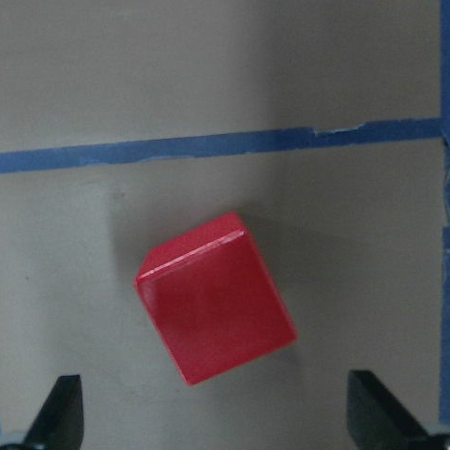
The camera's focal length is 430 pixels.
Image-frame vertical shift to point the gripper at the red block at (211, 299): Up
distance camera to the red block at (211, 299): 7 in
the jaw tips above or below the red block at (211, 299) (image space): Below
